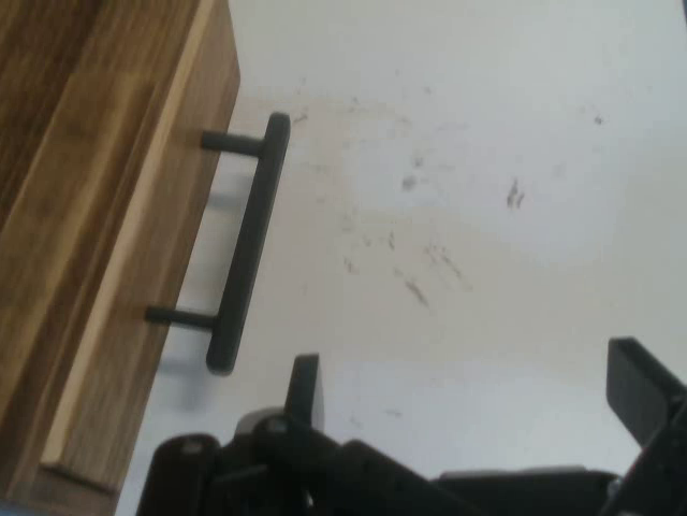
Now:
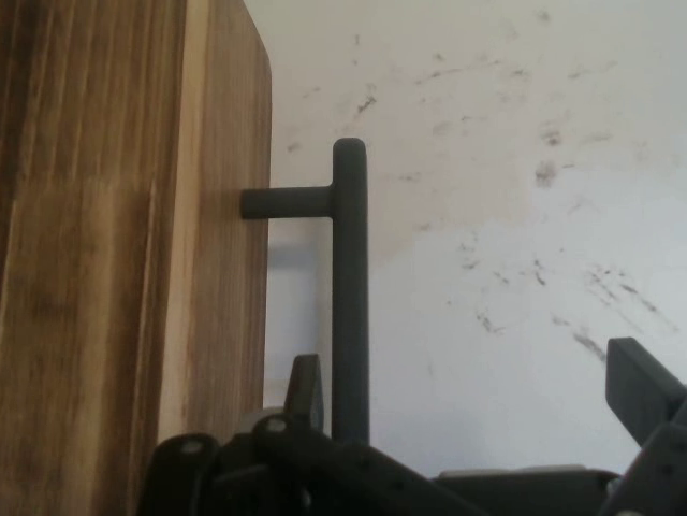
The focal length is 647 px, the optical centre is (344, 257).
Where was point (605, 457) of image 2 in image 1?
[410, 359]
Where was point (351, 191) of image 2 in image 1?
[276, 143]
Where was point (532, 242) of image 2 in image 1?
[391, 222]
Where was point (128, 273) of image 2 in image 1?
[131, 124]
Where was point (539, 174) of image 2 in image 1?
[405, 182]
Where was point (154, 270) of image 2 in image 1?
[146, 127]
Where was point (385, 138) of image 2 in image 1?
[309, 141]
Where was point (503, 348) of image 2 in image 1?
[358, 283]
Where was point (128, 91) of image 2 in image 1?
[155, 34]
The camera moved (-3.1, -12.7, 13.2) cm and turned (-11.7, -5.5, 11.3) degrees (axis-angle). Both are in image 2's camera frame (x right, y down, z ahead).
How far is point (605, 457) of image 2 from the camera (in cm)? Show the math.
In image 1: (410, 359)
Lens distortion: small
Corrected for the turn = (410, 359) rotated by (11.7, 5.5, -11.3) degrees = (478, 206)
Parallax in y = 206 − 457 = -251 px
Pixels from centre = 206 − 257 = -51 px
Depth = (focal length × move down − pixels from centre × move ahead) ÷ parallax = (647 × (-12.7) − (-51) × 13.2) ÷ (-251) = (-8216.9 − (-673.2)) ÷ (-251) = -7543.7 ÷ (-251) = 30.1 cm
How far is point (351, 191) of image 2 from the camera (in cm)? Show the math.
In image 1: (276, 143)
Lens distortion: small
Corrected for the turn = (276, 143) rotated by (11.7, 5.5, -11.3) degrees = (301, 12)
Parallax in y = 12 − 191 = -179 px
Pixels from centre = 12 − 257 = -245 px
Depth = (focal length × move down − pixels from centre × move ahead) ÷ parallax = (647 × (-12.7) − (-245) × 13.2) ÷ (-179) = (-8216.9 − (-3234)) ÷ (-179) = -4982.9 ÷ (-179) = 27.8 cm
